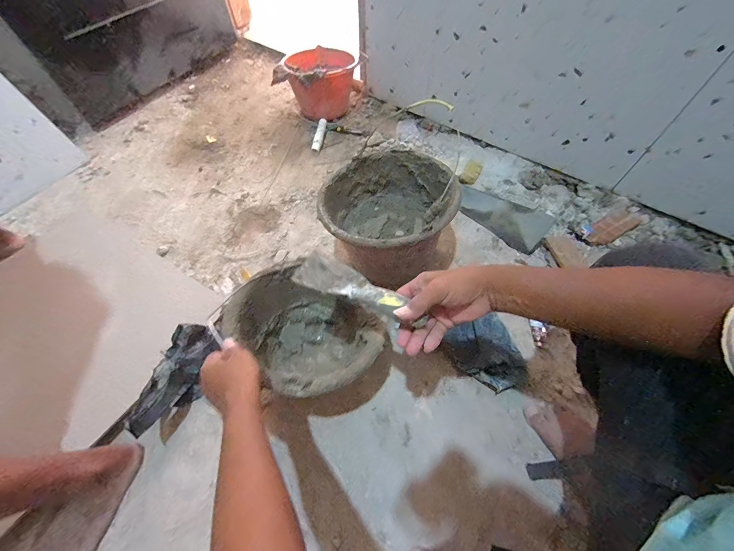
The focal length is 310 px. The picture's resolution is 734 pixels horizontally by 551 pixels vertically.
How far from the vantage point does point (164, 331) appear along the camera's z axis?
0.743 m

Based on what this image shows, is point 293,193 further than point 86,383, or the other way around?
point 293,193

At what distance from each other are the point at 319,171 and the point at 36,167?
0.857 meters

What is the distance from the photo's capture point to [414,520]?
503 millimetres

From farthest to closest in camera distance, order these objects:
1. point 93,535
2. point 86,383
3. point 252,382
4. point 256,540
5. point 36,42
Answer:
point 36,42 > point 86,383 > point 93,535 > point 252,382 > point 256,540

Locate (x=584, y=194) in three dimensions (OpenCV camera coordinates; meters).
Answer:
(0.619, -0.230, 0.878)

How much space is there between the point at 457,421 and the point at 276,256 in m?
0.555

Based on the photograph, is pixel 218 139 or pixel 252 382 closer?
pixel 252 382

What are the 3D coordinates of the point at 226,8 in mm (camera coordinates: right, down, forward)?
(-592, -1126, 1302)

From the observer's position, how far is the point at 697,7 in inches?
22.38

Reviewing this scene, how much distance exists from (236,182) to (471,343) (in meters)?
0.814

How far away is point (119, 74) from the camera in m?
1.115

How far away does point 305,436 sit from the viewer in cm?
57.4

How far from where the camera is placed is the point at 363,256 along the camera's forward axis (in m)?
0.729

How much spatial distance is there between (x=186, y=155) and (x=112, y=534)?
3.276 feet

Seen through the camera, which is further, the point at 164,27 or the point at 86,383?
the point at 164,27

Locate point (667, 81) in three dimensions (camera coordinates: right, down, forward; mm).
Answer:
(617, -397, 633)

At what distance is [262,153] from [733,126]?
1.159 meters

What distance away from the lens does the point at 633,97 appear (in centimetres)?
68.3

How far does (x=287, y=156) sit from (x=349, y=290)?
2.510 feet

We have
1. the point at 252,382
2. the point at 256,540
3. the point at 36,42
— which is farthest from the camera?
the point at 36,42

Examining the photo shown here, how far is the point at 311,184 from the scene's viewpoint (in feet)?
3.106

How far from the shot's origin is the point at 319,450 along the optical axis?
1.853 feet
